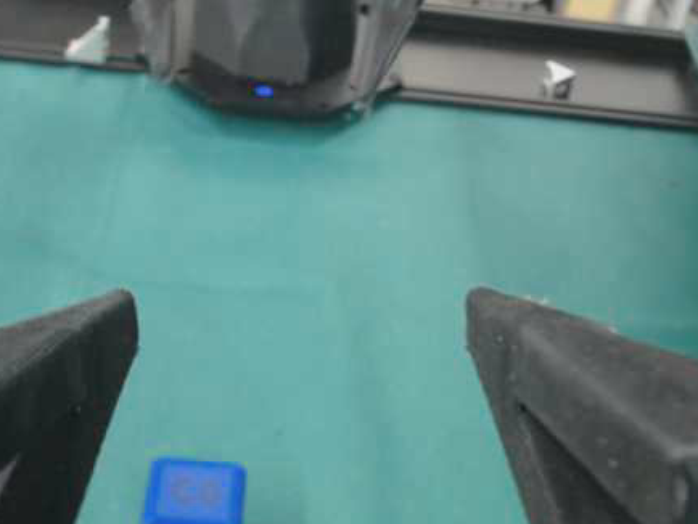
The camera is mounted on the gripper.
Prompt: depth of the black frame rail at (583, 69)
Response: 84.9 centimeters.

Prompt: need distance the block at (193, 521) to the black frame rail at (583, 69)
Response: 57.4 centimeters.

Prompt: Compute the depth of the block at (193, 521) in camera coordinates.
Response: 39.8 centimeters.

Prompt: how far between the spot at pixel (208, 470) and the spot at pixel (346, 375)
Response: 13.4 centimeters.

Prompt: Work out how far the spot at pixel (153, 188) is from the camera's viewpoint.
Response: 64.2 centimeters.

